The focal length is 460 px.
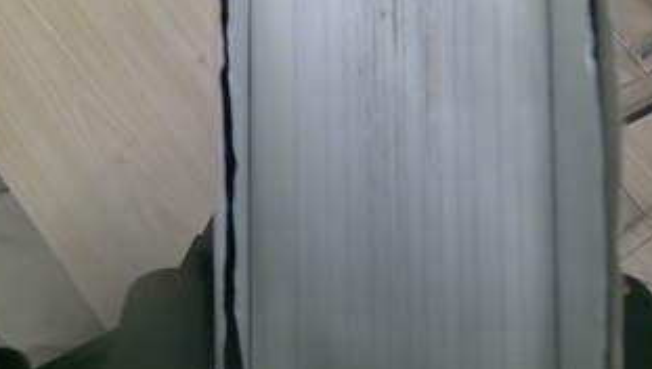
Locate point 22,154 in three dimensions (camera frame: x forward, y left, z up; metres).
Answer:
(0.292, 0.199, 0.020)

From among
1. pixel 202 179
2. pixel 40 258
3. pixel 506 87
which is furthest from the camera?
pixel 40 258

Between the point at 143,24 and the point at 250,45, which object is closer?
the point at 250,45

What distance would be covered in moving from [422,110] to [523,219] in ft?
0.067

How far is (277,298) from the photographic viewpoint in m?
0.066

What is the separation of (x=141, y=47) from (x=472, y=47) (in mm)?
277

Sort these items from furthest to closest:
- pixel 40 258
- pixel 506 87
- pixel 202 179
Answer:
pixel 40 258 → pixel 202 179 → pixel 506 87

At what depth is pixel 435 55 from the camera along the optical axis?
0.063 metres

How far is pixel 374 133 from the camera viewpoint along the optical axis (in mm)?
64

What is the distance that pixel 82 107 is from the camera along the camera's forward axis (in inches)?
11.49

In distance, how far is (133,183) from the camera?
28.8 cm

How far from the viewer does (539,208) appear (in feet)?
0.205

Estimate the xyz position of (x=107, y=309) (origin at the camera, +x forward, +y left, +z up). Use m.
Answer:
(0.284, 0.138, -0.079)

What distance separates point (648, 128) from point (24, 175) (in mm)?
389

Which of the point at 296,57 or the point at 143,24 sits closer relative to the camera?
the point at 296,57

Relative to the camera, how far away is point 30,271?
0.353m

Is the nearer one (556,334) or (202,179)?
(556,334)

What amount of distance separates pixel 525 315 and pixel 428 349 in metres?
0.014

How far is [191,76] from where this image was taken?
28.9cm

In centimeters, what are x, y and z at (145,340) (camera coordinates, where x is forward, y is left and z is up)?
(6.3, 2.5, -2.2)

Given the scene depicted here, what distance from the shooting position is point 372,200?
65mm

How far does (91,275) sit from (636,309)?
0.295 meters
